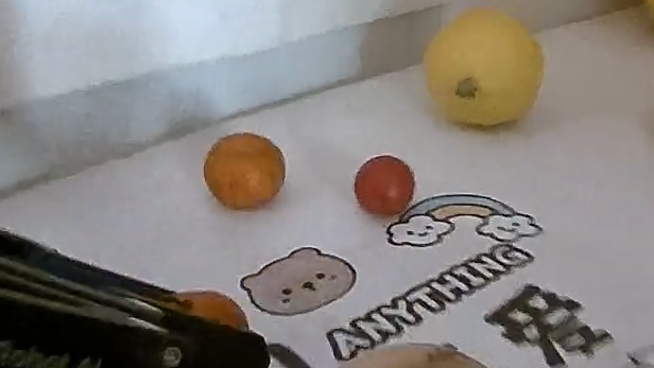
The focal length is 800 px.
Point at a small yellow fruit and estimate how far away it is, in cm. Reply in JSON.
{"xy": [486, 59], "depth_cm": 34.3}
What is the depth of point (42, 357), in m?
0.114
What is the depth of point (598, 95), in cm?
41.1
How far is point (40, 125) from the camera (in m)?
0.314
